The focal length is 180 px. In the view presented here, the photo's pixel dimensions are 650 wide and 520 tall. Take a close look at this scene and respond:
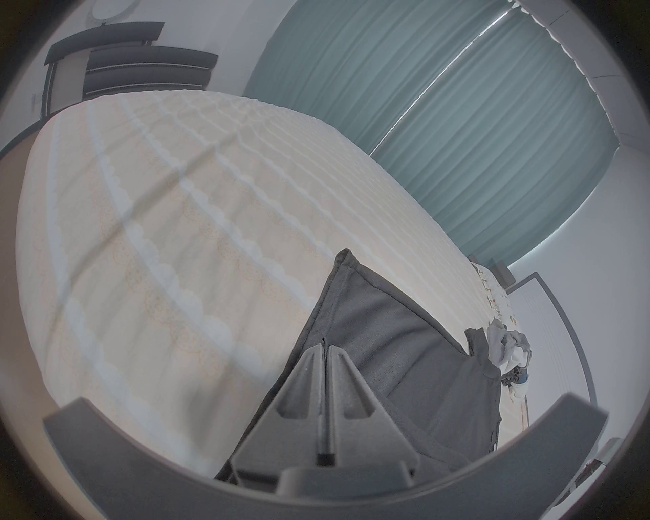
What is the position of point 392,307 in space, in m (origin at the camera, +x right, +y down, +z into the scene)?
(0.093, 0.066, 0.228)

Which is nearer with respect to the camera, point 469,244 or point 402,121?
point 402,121

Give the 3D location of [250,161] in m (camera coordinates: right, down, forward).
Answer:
(-0.119, -0.158, 0.248)

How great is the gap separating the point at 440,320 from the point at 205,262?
15.70 inches

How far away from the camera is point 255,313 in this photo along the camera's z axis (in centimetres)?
13.2

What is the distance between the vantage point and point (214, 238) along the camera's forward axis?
14.7 centimetres

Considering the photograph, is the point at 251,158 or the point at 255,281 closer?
the point at 255,281

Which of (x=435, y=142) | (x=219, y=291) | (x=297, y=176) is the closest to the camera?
(x=219, y=291)

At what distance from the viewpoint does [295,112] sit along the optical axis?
2.298 feet

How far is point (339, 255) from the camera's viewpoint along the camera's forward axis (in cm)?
22.8

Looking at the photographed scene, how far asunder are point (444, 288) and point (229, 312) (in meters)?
0.504

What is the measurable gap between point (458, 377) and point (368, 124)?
1.714 metres

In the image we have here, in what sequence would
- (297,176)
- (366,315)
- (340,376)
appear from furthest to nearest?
(297,176) > (366,315) > (340,376)

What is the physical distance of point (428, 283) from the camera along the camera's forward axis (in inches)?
14.42

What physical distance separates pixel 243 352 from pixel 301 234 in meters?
0.149

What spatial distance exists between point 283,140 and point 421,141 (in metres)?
1.357

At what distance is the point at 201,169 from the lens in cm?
17.9

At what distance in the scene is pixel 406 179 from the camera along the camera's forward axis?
1344mm

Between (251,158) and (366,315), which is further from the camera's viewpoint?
(251,158)

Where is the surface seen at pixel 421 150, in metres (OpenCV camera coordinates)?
(0.797, -0.898, 1.185)

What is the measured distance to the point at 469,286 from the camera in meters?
0.651

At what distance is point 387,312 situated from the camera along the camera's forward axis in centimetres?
21.6

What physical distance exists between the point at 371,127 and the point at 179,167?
5.250 feet
